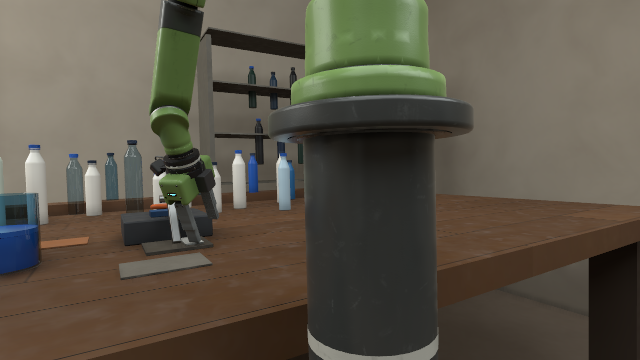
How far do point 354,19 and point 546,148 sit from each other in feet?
7.806

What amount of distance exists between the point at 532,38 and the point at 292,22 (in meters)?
1.599

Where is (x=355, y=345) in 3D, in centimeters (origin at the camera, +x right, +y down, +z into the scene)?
(2.6, 12.1, 25.7)

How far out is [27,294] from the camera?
1.459ft

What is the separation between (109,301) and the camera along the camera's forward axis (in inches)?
16.26

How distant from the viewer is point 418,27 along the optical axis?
0.865ft

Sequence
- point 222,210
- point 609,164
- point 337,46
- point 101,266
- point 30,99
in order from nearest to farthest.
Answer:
point 337,46 → point 101,266 → point 222,210 → point 30,99 → point 609,164

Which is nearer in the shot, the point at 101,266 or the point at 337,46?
the point at 337,46

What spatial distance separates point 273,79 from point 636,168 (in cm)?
198.6

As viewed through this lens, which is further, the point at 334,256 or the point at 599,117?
the point at 599,117

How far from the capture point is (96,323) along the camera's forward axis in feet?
1.158

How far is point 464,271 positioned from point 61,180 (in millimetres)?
2065

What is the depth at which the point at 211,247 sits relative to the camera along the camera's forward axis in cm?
69.1

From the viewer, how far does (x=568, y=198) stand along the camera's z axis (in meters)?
2.090

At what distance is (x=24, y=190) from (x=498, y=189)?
283.4 cm

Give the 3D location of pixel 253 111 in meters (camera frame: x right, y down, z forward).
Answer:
(-0.454, -0.468, 2.394)

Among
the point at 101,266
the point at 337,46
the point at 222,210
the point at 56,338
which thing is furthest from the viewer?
the point at 222,210

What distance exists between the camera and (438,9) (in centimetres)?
284.0

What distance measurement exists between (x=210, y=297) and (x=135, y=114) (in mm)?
1931

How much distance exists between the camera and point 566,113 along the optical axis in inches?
81.96

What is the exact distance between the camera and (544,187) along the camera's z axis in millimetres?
2203

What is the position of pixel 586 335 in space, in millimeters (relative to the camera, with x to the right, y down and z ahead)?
(1374, 802, 1808)

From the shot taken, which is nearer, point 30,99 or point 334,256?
point 334,256
